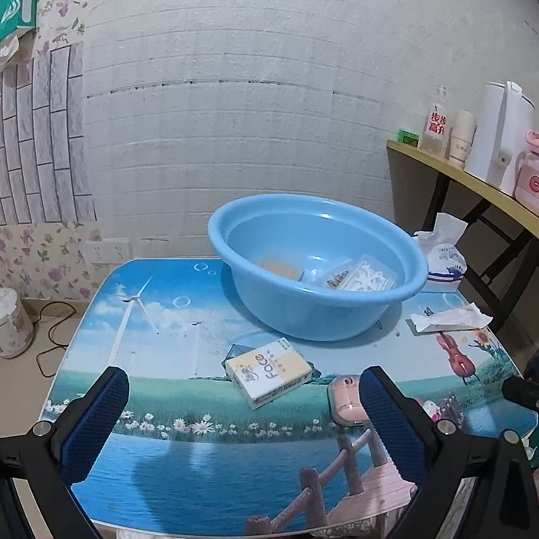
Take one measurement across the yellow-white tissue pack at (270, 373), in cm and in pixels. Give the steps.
Physical size ≈ 4.8 cm
Edges: (257, 347), (282, 395)
Size in pixels = √((282 − 257)² + (395 − 347)²) = 54 px
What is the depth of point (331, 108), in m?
0.60
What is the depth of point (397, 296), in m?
0.20
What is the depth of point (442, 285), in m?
0.37
